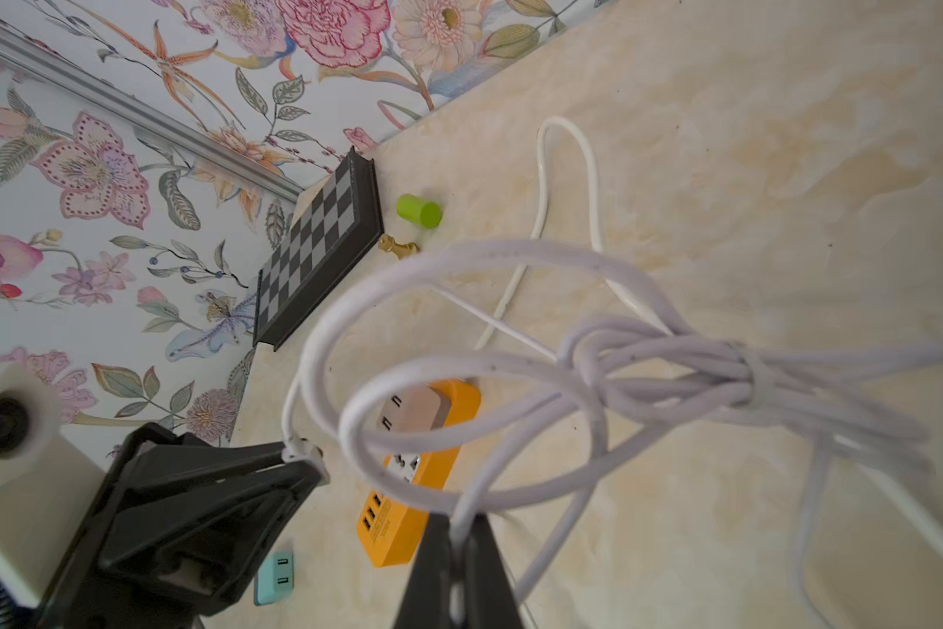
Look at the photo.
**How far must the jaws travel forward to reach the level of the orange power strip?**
15.3 centimetres

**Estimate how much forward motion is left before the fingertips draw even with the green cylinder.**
37.6 centimetres

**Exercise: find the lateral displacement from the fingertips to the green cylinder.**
left by 4.8 centimetres

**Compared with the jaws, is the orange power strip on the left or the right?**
left

